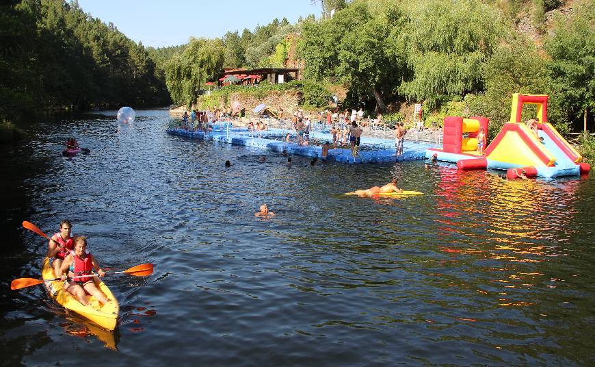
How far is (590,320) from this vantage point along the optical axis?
31.3ft

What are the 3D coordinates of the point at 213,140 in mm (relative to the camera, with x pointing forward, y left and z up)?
(42531, 6824, 3537)

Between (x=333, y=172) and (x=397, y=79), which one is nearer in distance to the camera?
(x=333, y=172)

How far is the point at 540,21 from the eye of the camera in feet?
154

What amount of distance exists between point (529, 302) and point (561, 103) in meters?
23.2

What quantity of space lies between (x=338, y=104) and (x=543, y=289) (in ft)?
156

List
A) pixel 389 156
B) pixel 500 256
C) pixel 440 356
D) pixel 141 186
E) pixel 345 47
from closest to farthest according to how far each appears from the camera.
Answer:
pixel 440 356 < pixel 500 256 < pixel 141 186 < pixel 389 156 < pixel 345 47

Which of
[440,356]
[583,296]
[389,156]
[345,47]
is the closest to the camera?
[440,356]

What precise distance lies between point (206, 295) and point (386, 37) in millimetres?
41287

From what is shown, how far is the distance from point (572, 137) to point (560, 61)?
4.77 meters

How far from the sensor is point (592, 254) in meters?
13.3

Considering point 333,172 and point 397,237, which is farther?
point 333,172

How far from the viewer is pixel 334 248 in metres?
13.6

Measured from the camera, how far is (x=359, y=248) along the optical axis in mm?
13578

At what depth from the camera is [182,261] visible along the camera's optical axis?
12.7 m

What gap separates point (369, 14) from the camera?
49.7m

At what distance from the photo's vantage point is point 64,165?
2820cm

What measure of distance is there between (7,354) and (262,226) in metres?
8.24

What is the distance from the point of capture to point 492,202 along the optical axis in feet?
62.5

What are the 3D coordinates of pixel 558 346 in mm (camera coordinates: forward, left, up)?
(8586, -4290, -2682)

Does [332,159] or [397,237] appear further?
[332,159]

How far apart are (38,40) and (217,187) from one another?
4997 centimetres

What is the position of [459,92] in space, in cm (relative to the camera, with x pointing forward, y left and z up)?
(4019, -1245, 703)
